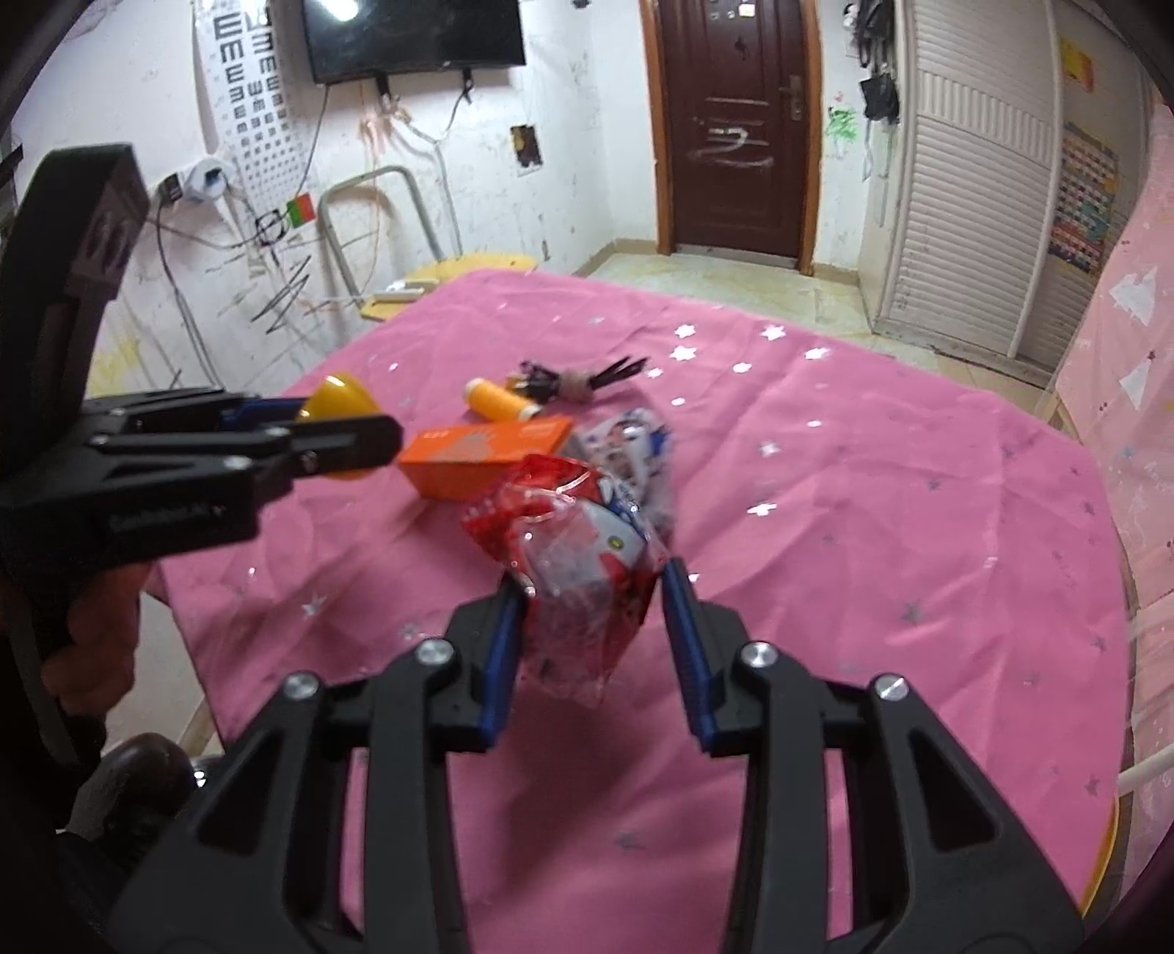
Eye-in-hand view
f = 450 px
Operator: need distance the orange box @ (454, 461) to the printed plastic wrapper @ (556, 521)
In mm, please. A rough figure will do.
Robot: 79
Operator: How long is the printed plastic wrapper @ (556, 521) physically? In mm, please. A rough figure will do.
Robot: 60
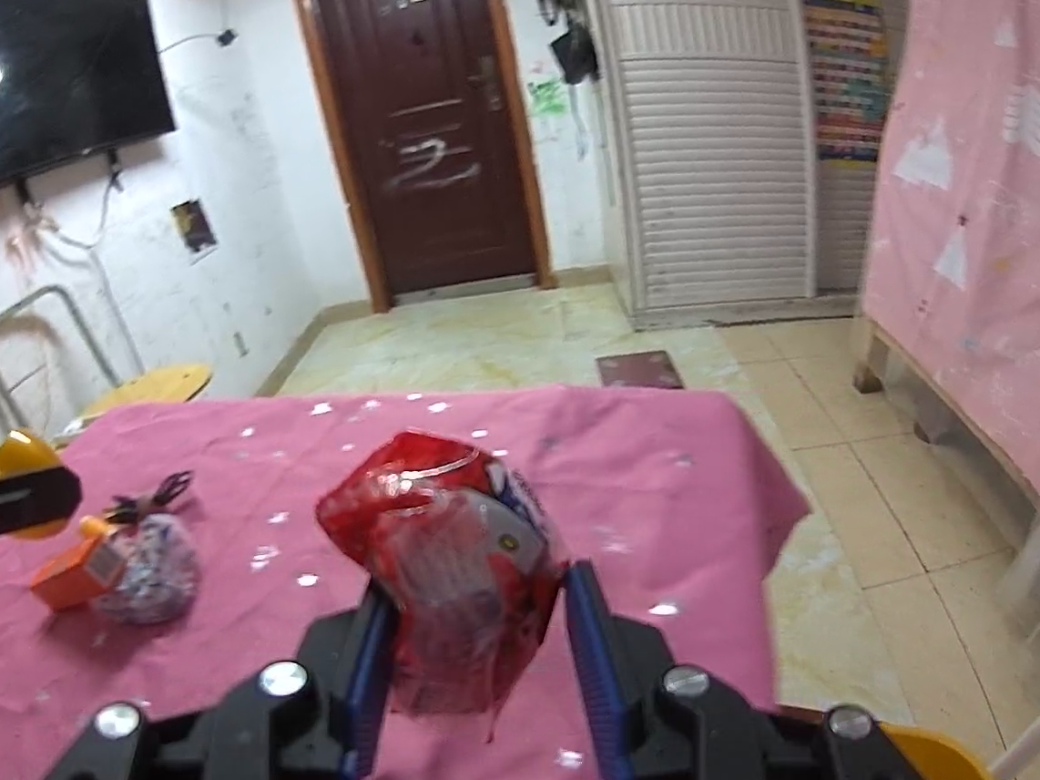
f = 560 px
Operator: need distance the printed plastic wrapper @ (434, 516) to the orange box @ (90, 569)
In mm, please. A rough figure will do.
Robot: 231
